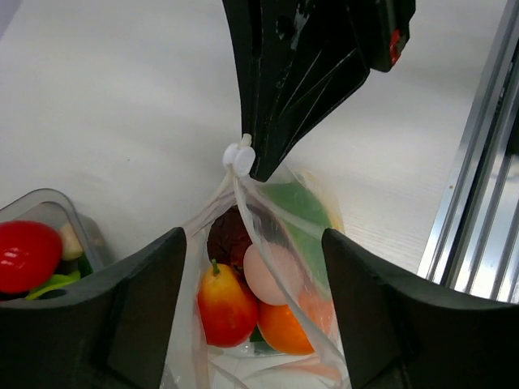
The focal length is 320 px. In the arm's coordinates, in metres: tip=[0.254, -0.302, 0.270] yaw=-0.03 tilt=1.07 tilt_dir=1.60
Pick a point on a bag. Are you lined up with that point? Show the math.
Bag: pixel (253, 364)
Spot straight below the gripper: (280, 252)
Offset right in the image: about -0.033 m
Offset up in the image: about -0.135 m
Image right, in the arm's axes = (cos(yaw), sin(yaw)) = (cos(-0.03), sin(-0.03)) = (1.000, -0.030)
Image up, in the arm's axes = (-sin(yaw), cos(yaw)) = (0.030, 1.000)
Move = offset right * image right + offset up * image up = -0.033 * (1.000, -0.030) + (-0.135) * (0.030, 1.000) = (-0.037, -0.134) m
Target = tip + move = (0.254, -0.302) + (-0.037, -0.134) = (0.217, -0.436) m
Distance to move = sqrt((-0.037)^2 + (-0.134)^2) = 0.139 m
Lined up (within 0.02 m)? 0.139 >= 0.02, so no
